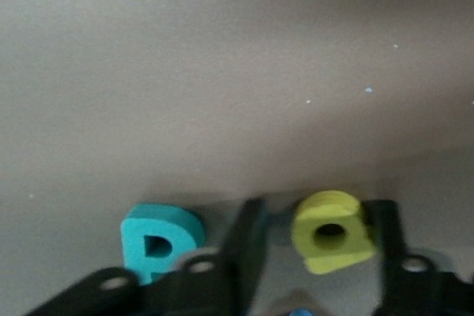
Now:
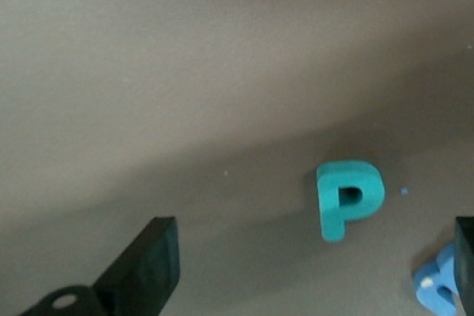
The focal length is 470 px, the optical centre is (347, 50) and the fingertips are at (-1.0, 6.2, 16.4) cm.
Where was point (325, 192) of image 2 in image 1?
[129, 236]
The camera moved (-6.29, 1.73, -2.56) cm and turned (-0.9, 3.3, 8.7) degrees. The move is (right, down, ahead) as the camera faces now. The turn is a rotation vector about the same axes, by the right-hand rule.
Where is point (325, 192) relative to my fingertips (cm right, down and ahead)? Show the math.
Same point in image 1: (129, 236)
Lens distortion: small
Without the rotation = (129, 236) rotated by (0.9, -3.3, -8.7) degrees = (128, 266)
Parallax in x = 128 - 325 = -197 px
Pixels from centre = 128 - 347 = -219 px
Depth = (focal length * move right - pixels from centre * move ahead) / parallax = (470 * (-6.29) - (-219) * (-2.56)) / (-197) = (-2956.3 - 560.64) / (-197) = -3516.94 / (-197) = 17.9 cm
Right of the camera = (x - centre x) * depth / focal length = (325 - 347) * 17.9 / 470 = -0.8 cm
Down from the camera = (y - centre y) * depth / focal length = (192 - 50) * 17.9 / 470 = 5.4 cm
Offset = (right, down, depth) - fingertips = (-0.8, 5.4, 17.9) - (-1.0, 6.2, 16.4) = (0.2, -0.8, 1.5) cm
Between the fingers? no
